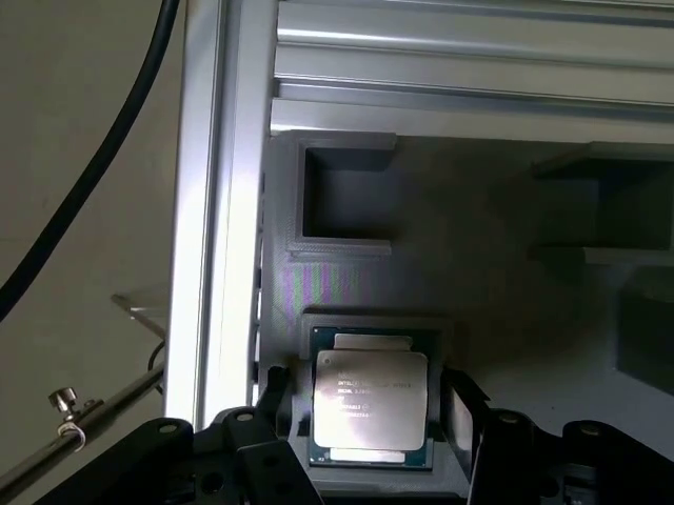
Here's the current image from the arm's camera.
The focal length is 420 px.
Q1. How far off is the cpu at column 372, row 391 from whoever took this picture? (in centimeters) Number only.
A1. 15.6

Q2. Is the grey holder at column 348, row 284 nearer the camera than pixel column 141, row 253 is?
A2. yep

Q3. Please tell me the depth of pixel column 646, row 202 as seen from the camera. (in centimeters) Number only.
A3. 14.0

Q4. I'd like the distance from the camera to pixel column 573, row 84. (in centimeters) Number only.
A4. 16.9

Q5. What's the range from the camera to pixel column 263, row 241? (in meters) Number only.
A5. 0.172

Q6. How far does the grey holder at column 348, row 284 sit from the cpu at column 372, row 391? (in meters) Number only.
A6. 0.042

